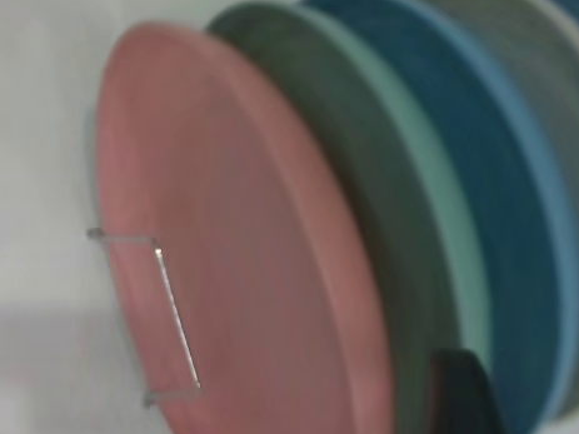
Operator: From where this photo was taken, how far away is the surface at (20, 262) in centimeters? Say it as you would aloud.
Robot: Thirty-five centimetres
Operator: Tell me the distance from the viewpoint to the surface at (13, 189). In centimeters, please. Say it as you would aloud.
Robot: Thirty-six centimetres
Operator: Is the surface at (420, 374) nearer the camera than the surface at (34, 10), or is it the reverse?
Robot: The surface at (420, 374)
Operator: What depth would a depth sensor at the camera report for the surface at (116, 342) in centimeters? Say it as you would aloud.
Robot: Thirty-seven centimetres
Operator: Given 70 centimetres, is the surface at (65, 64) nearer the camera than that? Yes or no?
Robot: Yes
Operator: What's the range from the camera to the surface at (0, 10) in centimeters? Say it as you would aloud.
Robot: Thirty-six centimetres
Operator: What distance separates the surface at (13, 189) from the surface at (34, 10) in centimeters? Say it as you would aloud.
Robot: Nine centimetres
